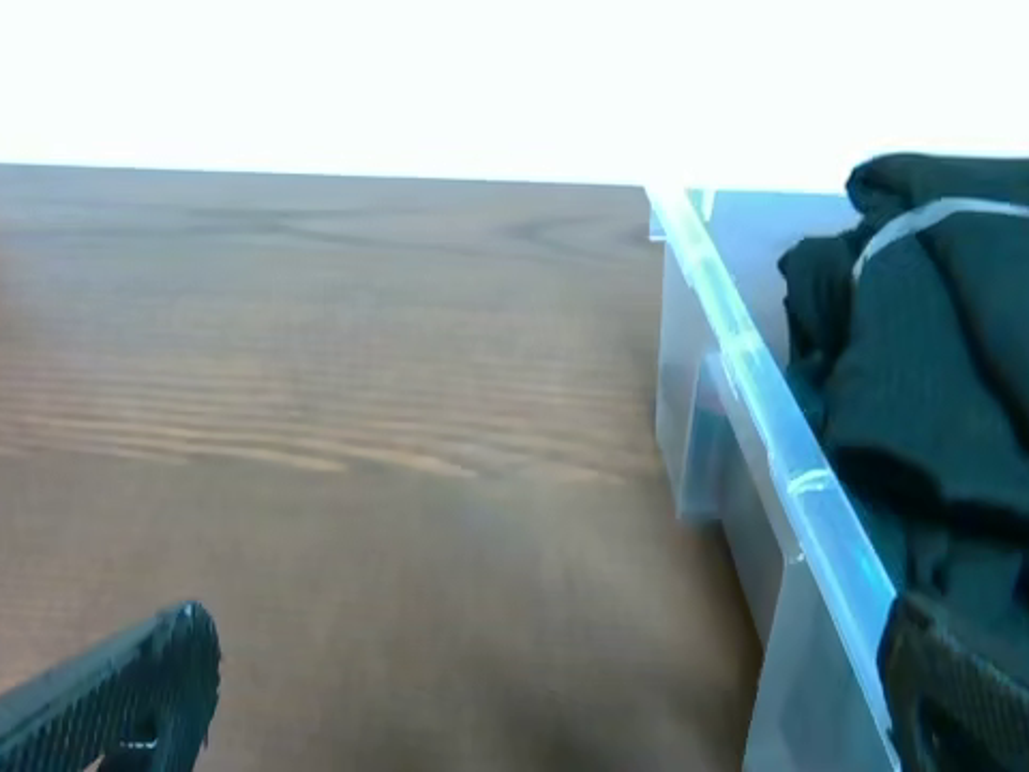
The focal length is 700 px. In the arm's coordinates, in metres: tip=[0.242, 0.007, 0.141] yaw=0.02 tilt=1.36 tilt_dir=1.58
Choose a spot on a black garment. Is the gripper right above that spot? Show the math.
Black garment: at (1023, 365)
Going straight down, the gripper lands: below the image
Offset right in the image ≈ 0.097 m
Offset up in the image ≈ 0.056 m
Image right, in the arm's axes = (cos(yaw), sin(yaw)) = (cos(0.02), sin(0.02)) = (1.000, 0.020)
Image up, in the arm's axes = (-sin(yaw), cos(yaw)) = (-0.020, 1.000)
Move = offset right × image right + offset up × image up = 0.097 × (1.000, 0.020) + 0.056 × (-0.020, 1.000) = (0.096, 0.058) m
New position = tip + move = (0.242, 0.007) + (0.096, 0.058) = (0.338, 0.065) m
Distance to move = √(0.096² + 0.058²) = 0.112 m
Lined up (within 0.02 m)? 0.112 ≥ 0.02, so no
